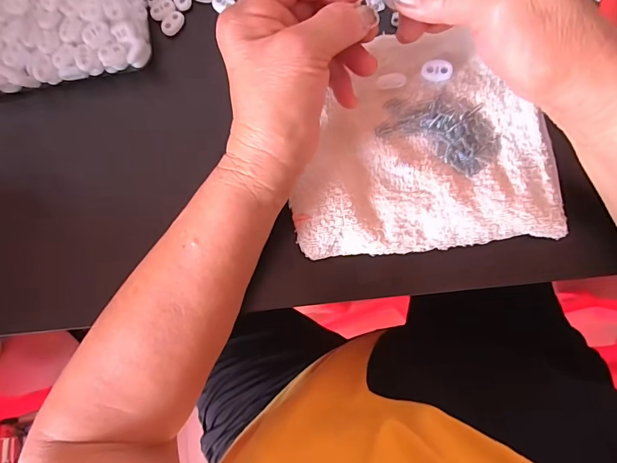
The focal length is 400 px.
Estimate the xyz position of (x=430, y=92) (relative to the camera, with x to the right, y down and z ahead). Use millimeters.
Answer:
(92, -106, 306)

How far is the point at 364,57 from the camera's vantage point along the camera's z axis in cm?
25.9

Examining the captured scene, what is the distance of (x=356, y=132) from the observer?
30.3cm

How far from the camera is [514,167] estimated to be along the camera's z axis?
0.288 metres

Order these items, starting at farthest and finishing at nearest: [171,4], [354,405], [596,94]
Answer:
[171,4] > [354,405] > [596,94]

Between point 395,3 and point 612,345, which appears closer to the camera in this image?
point 395,3

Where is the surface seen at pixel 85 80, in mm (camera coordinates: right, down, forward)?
(-197, -133, 339)

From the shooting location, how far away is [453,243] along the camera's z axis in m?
0.288

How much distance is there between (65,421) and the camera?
236 millimetres

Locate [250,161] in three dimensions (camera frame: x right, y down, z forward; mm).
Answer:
(-34, -40, 227)

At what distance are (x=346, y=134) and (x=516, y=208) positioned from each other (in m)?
0.131

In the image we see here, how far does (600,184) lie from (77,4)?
0.415 metres

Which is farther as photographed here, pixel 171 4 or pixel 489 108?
pixel 171 4

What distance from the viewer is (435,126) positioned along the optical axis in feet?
0.978

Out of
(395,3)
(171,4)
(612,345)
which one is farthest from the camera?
(612,345)

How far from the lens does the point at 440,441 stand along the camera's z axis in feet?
0.711

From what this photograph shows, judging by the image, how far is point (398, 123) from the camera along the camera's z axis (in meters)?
0.304

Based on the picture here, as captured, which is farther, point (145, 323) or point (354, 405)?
point (354, 405)

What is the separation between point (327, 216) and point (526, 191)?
0.138m

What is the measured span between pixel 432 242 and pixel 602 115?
12.0cm

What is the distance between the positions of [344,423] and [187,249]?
0.145 m

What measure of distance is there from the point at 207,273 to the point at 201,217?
3.5 cm

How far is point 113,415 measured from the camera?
0.238 m
